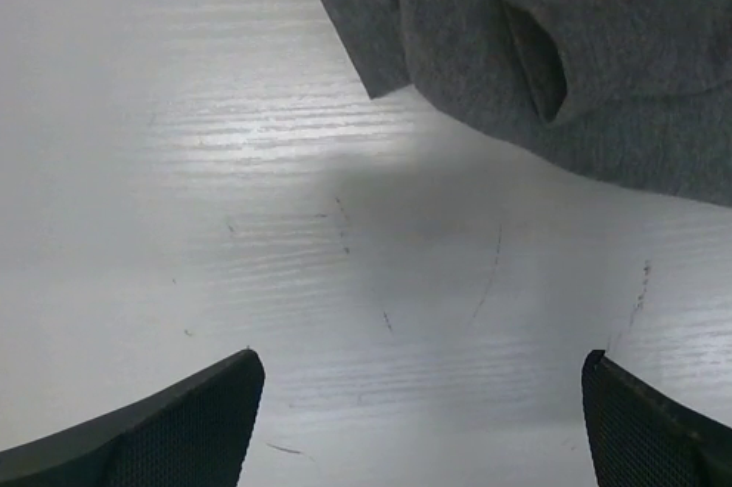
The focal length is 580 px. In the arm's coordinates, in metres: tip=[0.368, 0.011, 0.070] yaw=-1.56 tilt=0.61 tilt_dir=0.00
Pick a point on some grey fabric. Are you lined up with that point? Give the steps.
Grey fabric: at (725, 70)
Spot straight below the gripper: (420, 294)
Gap right in the image ≈ 0.097 m
Gap up in the image ≈ 0.076 m
Image right, in the arm's axes = (cos(yaw), sin(yaw)) = (cos(-1.56), sin(-1.56)) = (0.011, -1.000)
Image up, in the arm's axes = (-sin(yaw), cos(yaw)) = (1.000, 0.011)
Move = gap right · image right + gap up · image up = 0.097 · (0.011, -1.000) + 0.076 · (1.000, 0.011) = (0.077, -0.096) m
Target = tip + move = (0.368, 0.011) + (0.077, -0.096) = (0.445, -0.085) m
Distance to move = √(0.077² + (-0.096)²) = 0.123 m
Lined up (within 0.02 m)? 0.123 ≥ 0.02, so no
